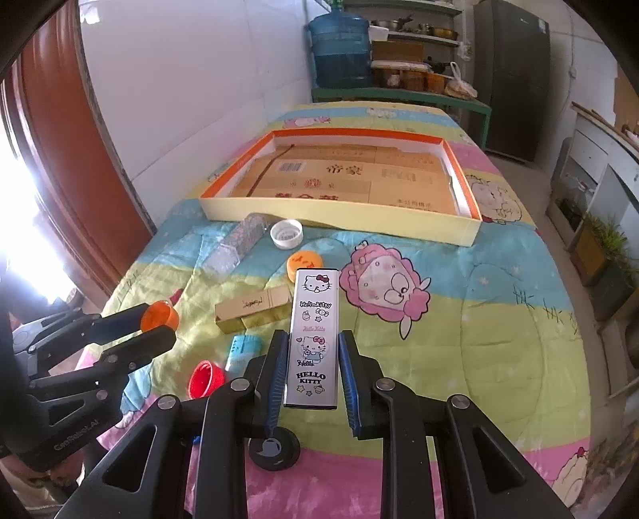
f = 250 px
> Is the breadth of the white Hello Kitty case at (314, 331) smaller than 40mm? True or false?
True.
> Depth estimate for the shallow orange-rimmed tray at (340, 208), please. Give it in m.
Around 0.217m.
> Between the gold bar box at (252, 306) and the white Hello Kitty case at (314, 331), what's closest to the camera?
The white Hello Kitty case.
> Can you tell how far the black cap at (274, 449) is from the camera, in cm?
Around 11.2cm.
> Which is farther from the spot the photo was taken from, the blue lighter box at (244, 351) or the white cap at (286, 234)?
The white cap.
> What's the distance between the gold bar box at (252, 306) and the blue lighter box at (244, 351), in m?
Around 0.035m.
